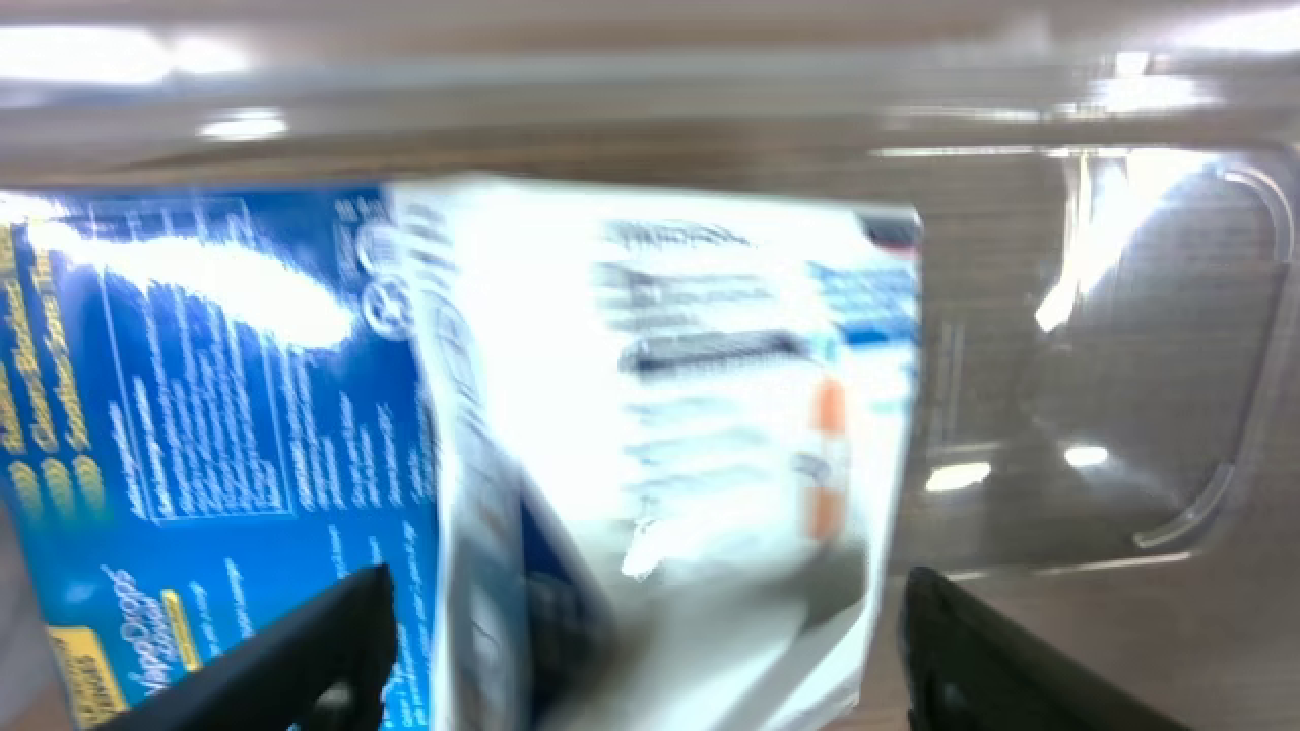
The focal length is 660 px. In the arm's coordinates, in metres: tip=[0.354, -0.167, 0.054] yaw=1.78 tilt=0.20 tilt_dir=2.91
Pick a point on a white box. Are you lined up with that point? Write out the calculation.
White box: pixel (671, 407)
Going straight down, the gripper lands at: (639, 535)
Error right in the image ≈ 0.006 m
Error up in the image ≈ 0.022 m
Image right, in the arm's axes = (cos(yaw), sin(yaw)) = (cos(1.78), sin(1.78)) = (-0.208, 0.978)
Image up, in the arm's axes = (-sin(yaw), cos(yaw)) = (-0.978, -0.208)
Move = error right * image right + error up * image up = 0.006 * (-0.208, 0.978) + 0.022 * (-0.978, -0.208) = (-0.023, 0.001) m
Target = tip + move = (0.354, -0.167) + (-0.023, 0.001) = (0.331, -0.166) m
Length of the move = sqrt((-0.023)^2 + 0.001^2) = 0.023 m
Lined up (within 0.02 m)? 0.023 >= 0.02, so no
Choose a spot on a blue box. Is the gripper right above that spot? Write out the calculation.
Blue box: pixel (204, 407)
Going straight down, the gripper lands at: (639, 535)
Error right in the image ≈ -0.074 m
Error up in the image ≈ 0.020 m
Image right, in the arm's axes = (cos(yaw), sin(yaw)) = (cos(1.78), sin(1.78)) = (-0.208, 0.978)
Image up, in the arm's axes = (-sin(yaw), cos(yaw)) = (-0.978, -0.208)
Move = error right * image right + error up * image up = -0.074 * (-0.208, 0.978) + 0.020 * (-0.978, -0.208) = (-0.004, -0.077) m
Target = tip + move = (0.354, -0.167) + (-0.004, -0.077) = (0.350, -0.244) m
Length of the move = sqrt((-0.004)^2 + (-0.077)^2) = 0.077 m
Lined up (within 0.02 m)? 0.077 >= 0.02, so no
